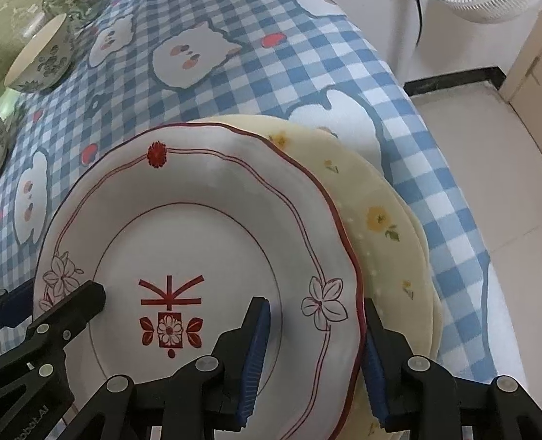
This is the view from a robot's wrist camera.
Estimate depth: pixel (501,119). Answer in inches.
Looks like 34.0 inches.
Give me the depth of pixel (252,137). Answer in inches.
The depth is 5.3 inches.
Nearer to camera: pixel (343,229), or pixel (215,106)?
Should be pixel (343,229).
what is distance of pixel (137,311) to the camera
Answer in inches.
5.4 inches from the camera.
